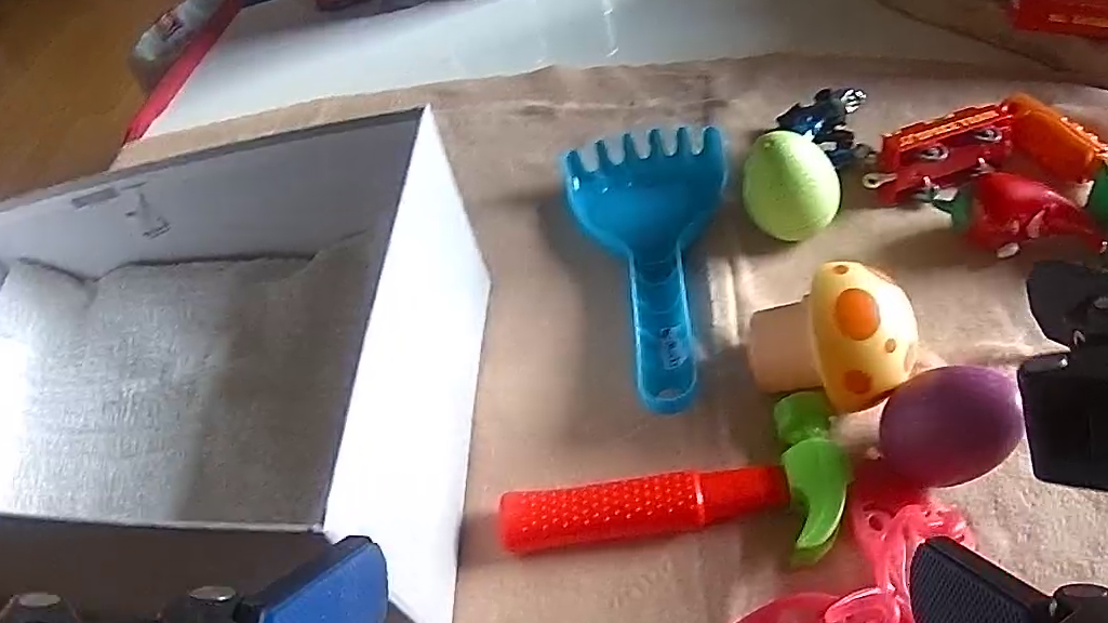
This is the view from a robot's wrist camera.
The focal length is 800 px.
the spotted mushroom at 846,343 major axis length - 7.6 cm
the white box at 204,386 vs the purple egg at 955,421 nearer - the purple egg
the spotted mushroom at 846,343 real width - 5.4 cm
